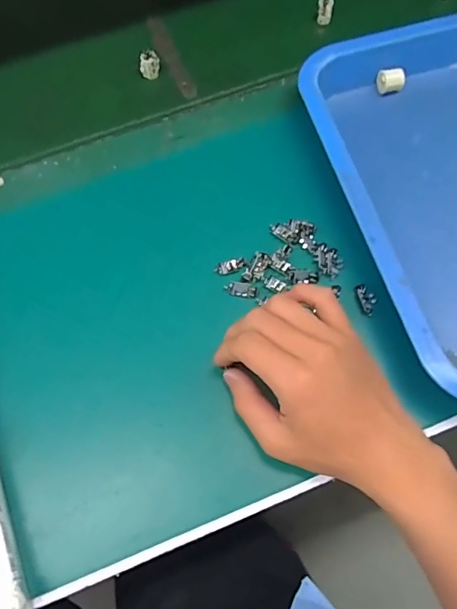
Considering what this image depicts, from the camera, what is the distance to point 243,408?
1.051 ft

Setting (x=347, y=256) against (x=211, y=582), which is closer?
(x=347, y=256)

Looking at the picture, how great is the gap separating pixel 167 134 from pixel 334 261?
203mm

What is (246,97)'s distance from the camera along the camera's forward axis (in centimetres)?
46.8

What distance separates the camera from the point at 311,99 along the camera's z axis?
1.356 feet

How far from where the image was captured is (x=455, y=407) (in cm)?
34.7

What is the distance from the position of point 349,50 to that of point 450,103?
4.60 inches

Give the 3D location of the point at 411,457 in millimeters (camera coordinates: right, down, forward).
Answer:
(112, 93, 290)

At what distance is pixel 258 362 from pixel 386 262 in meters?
0.127

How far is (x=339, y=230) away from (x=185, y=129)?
18.1cm

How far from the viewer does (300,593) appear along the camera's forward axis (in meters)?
0.455

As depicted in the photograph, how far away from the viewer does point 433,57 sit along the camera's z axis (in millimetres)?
453

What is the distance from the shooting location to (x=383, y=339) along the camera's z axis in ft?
1.211

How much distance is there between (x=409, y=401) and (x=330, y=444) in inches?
4.56

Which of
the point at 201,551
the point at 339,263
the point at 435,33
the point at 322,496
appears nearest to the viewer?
the point at 339,263

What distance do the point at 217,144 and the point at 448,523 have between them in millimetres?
350

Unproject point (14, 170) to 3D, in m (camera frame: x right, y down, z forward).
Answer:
(-0.201, -0.126, 0.449)

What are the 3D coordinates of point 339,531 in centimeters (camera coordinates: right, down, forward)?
(22.0, 45.1, 94.8)

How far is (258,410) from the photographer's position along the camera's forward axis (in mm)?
315

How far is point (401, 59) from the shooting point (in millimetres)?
447

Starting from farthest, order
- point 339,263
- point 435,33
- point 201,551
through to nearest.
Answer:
point 201,551
point 435,33
point 339,263

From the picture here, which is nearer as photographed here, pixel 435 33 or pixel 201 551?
pixel 435 33

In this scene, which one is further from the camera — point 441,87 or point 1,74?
point 1,74
